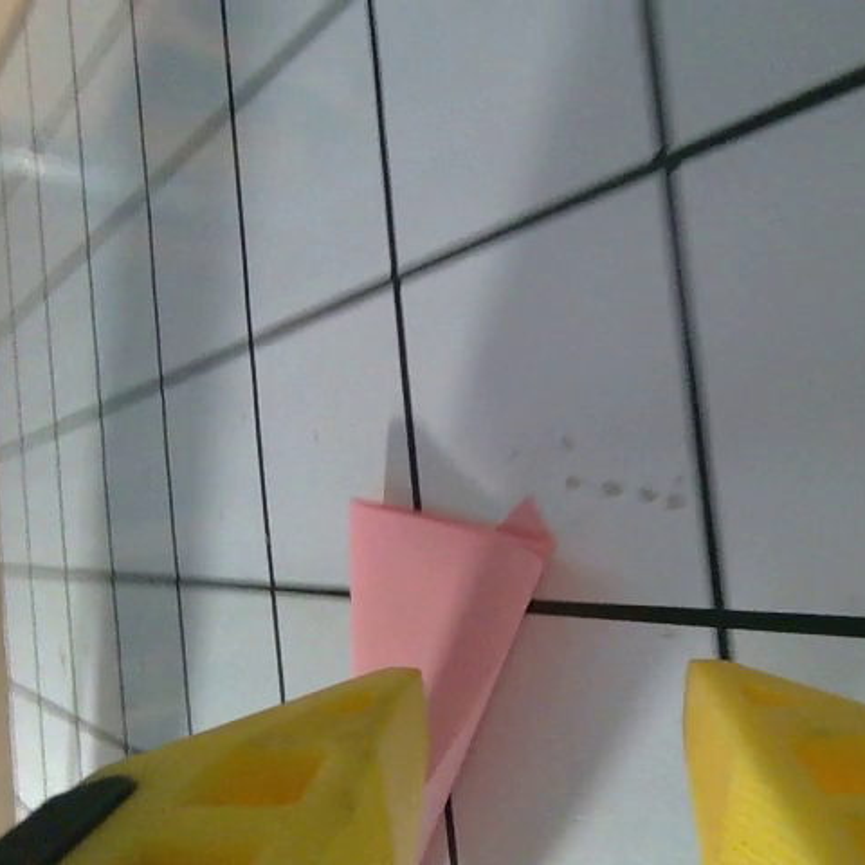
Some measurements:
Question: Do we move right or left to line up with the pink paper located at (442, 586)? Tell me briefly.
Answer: Easy: left.

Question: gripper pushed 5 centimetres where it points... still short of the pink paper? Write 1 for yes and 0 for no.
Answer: 1

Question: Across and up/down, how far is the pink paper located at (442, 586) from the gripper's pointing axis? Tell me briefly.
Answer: Move 3.0 centimetres left and 5.8 centimetres down.

